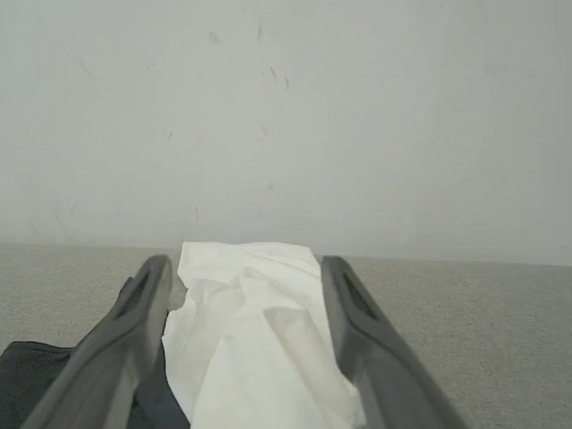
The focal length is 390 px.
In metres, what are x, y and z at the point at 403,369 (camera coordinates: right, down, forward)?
(0.022, 0.029, 0.074)

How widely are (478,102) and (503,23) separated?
0.095 m

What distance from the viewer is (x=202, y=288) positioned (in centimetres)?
33.0

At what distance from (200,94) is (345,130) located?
21.4 cm

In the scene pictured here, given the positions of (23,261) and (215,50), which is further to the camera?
(215,50)

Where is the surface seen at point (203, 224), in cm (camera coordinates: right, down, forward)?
(-13.9, 1.8, 64.0)

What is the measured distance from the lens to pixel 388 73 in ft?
1.704

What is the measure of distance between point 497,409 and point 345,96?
1.316 ft

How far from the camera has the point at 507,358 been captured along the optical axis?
0.312 metres

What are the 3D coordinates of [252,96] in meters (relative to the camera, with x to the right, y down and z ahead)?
(-0.049, -0.167, 0.545)

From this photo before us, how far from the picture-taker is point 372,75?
0.522 meters

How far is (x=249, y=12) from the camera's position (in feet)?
1.645

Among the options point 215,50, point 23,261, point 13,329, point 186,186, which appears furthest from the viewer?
point 186,186

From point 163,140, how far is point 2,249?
27.4 cm

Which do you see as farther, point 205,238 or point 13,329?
point 205,238

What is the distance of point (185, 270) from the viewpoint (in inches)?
16.11

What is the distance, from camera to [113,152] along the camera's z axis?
600 mm

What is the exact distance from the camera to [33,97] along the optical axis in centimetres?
57.3

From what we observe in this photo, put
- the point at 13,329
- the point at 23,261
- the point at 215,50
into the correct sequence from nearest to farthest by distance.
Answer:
1. the point at 13,329
2. the point at 23,261
3. the point at 215,50

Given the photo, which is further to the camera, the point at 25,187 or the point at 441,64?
the point at 25,187

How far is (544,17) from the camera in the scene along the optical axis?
47.9cm

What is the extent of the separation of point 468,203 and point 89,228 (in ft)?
2.039
